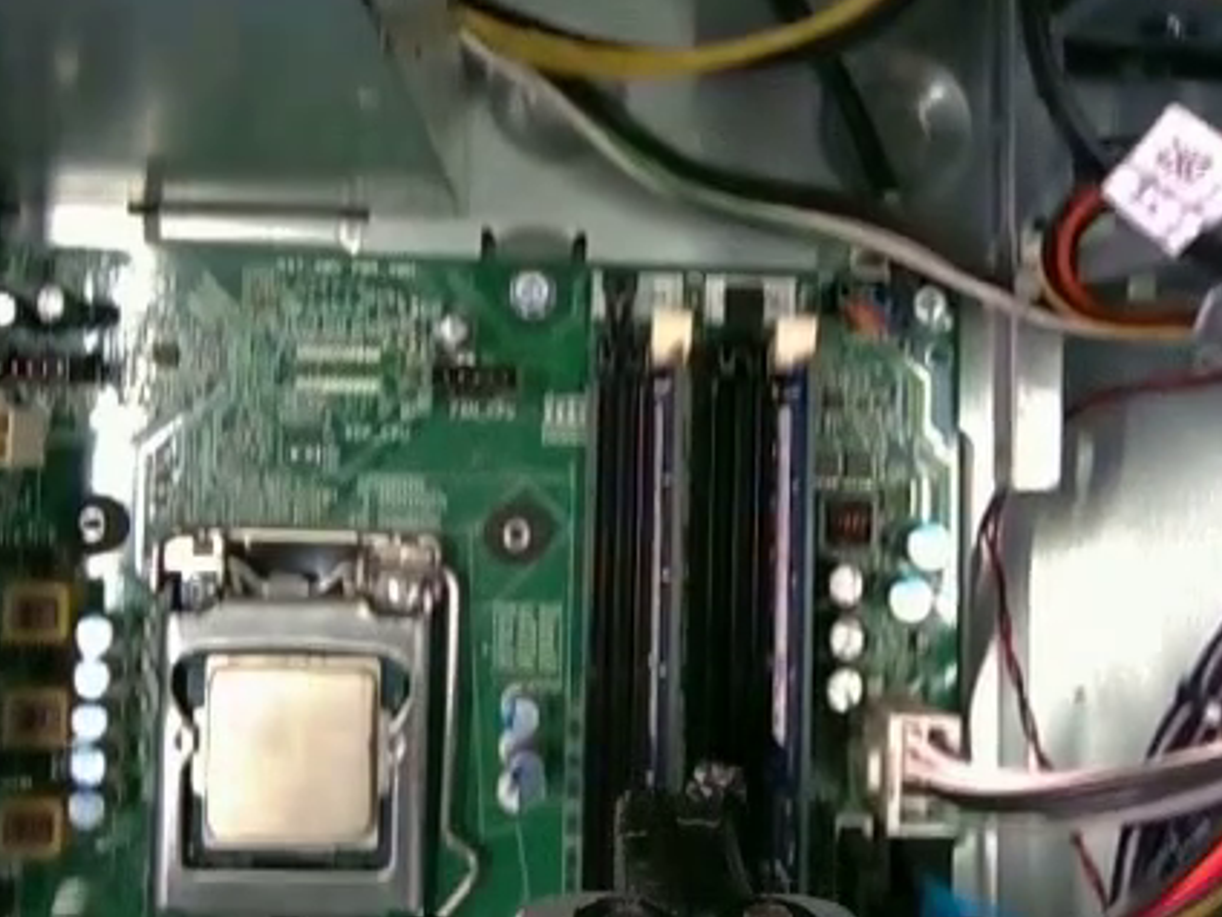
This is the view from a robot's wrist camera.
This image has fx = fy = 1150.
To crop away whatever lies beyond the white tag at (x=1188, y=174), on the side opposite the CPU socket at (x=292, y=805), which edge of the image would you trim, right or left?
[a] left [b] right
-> b
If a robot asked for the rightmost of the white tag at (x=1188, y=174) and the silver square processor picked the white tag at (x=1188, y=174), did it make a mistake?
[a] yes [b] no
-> b
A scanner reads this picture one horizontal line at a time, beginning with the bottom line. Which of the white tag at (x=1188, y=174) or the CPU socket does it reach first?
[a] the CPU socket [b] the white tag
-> a
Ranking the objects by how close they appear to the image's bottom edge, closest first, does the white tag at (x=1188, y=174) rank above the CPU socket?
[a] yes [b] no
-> b
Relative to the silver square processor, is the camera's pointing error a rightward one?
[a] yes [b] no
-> a
